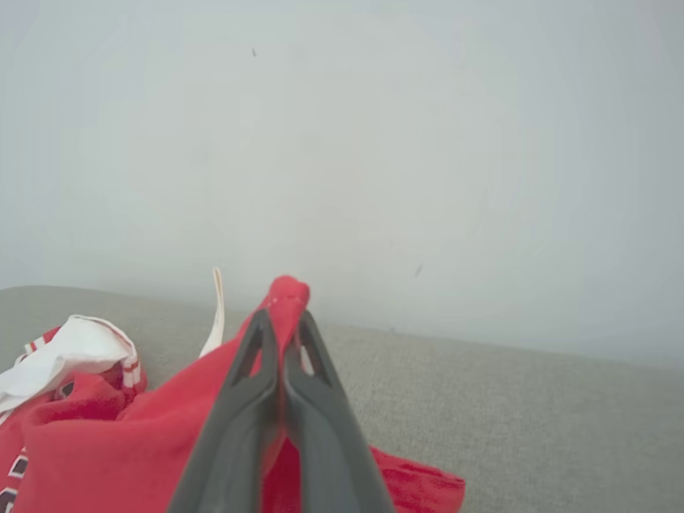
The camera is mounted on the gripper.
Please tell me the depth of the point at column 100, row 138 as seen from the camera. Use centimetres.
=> About 58.7 centimetres.
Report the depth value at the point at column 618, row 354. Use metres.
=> About 0.487 metres.
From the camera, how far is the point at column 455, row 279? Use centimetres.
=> About 51.0 centimetres.
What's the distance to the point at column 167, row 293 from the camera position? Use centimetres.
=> About 64.1 centimetres.
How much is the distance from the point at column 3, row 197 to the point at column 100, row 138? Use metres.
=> About 0.263 metres.
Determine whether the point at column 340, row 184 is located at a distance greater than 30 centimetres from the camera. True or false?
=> True.
